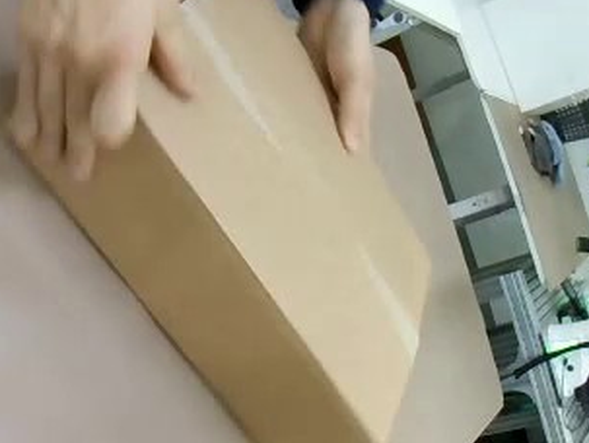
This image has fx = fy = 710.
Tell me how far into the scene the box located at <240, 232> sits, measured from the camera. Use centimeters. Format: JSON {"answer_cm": 44.8}
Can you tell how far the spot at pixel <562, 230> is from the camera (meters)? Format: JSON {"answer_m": 2.187}
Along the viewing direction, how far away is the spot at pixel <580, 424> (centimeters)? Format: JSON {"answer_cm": 198.4}
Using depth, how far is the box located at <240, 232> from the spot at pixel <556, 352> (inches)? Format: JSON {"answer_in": 62.4}
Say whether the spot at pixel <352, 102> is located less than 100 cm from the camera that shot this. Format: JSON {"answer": true}
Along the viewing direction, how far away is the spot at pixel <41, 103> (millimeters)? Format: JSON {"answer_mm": 391}
